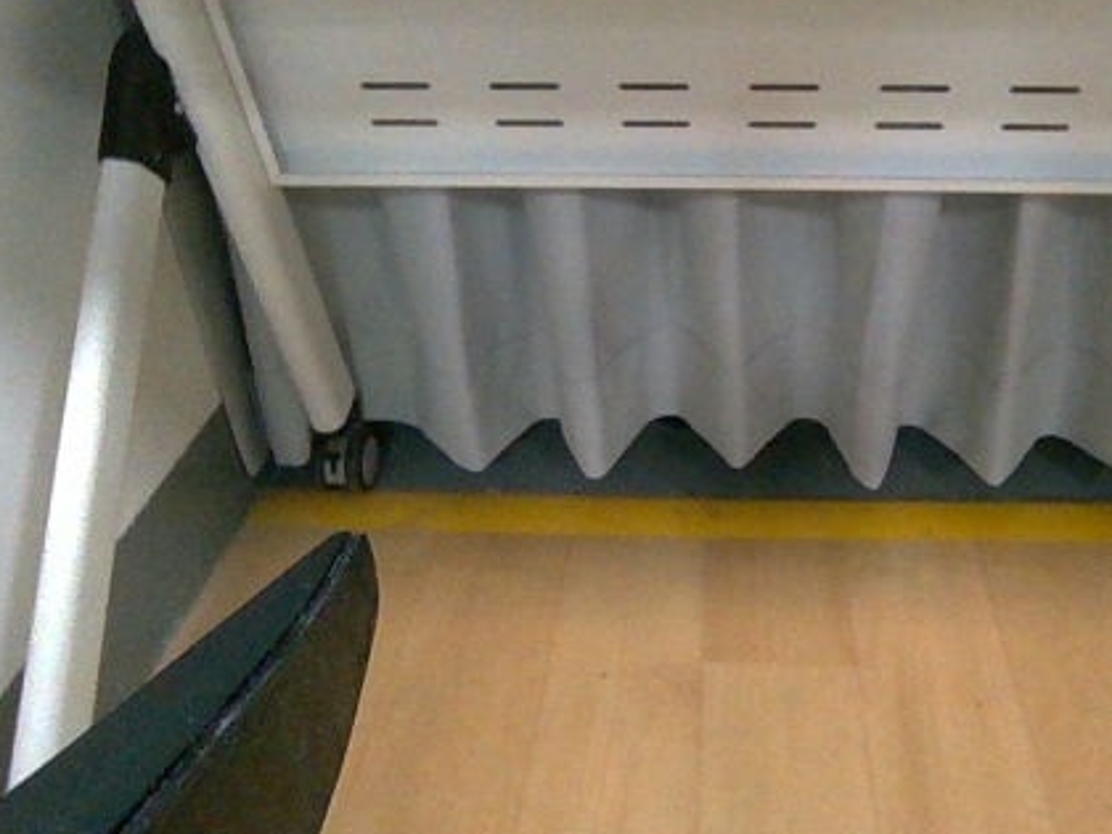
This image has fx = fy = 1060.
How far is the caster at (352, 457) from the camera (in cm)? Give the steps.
True span ~ 6.1 cm
Opposite edges: (352, 422), (352, 491)
Apparent span = 491 - 422 = 69 px
Depth = focal length * true span / apparent span = 1060 * 6.1 / 69 = 93.7 cm
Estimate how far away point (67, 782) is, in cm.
6.8
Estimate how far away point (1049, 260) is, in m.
0.83
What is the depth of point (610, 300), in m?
0.86
